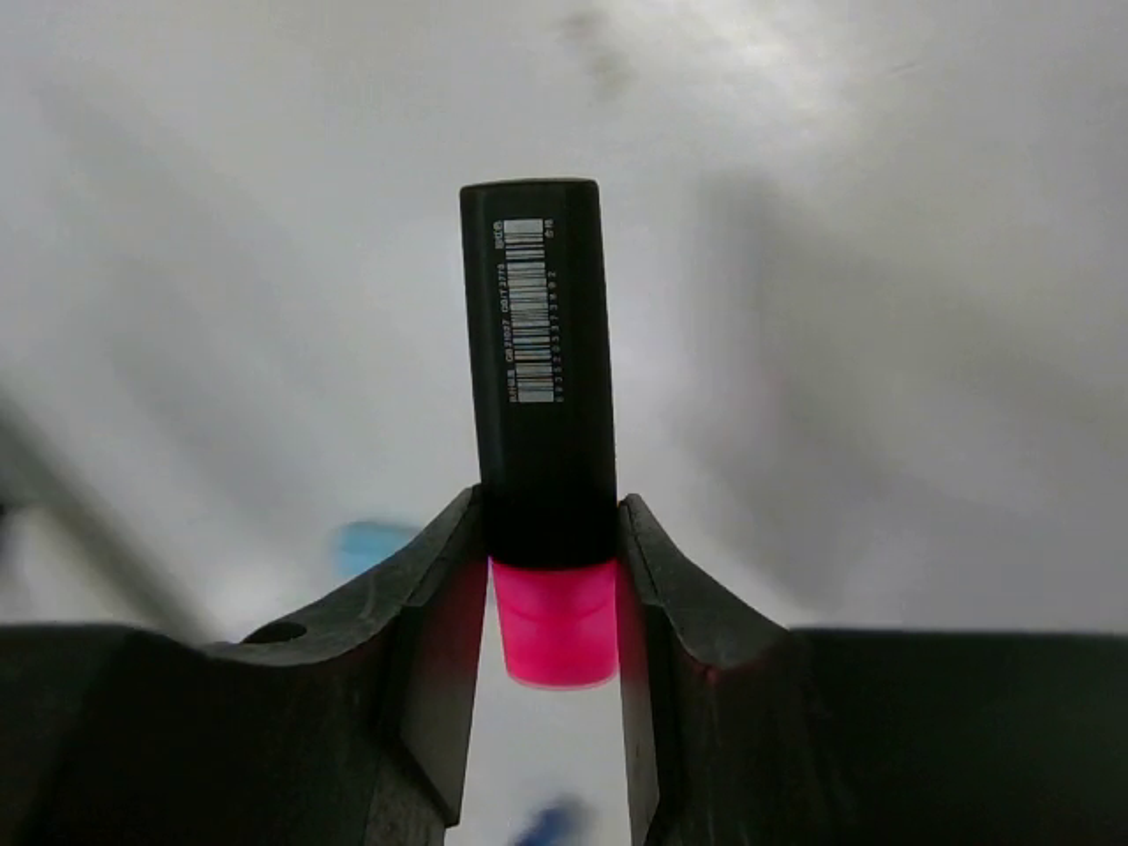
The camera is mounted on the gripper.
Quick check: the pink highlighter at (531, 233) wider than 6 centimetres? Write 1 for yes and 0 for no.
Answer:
0
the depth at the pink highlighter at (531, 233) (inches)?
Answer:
4.4 inches, roughly.
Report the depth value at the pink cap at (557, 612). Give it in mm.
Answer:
Its depth is about 128 millimetres.
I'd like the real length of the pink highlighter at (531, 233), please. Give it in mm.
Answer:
Maybe 92 millimetres.
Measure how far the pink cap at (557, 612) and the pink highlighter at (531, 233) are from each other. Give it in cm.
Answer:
6.8 centimetres or so.
